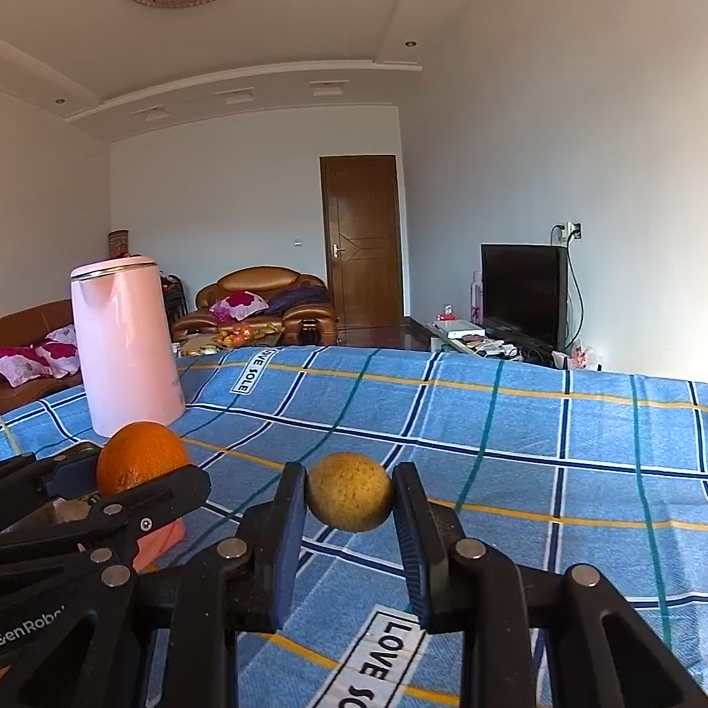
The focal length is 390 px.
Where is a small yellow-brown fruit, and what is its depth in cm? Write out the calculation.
Location: (349, 487)
Edges: (349, 452), (349, 531)
Size in the image = 531 - 452 = 79 px
Physical size ~ 2.3 cm
Distance from the camera = focal length * physical size / size in the image = 390 * 2.3 / 79 = 11.4 cm
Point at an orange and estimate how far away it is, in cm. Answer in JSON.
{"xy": [146, 450], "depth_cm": 14.4}
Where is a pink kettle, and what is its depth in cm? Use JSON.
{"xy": [128, 367], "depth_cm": 41.2}
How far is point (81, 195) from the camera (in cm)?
312.1
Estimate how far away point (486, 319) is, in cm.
210.3
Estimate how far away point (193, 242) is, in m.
4.013
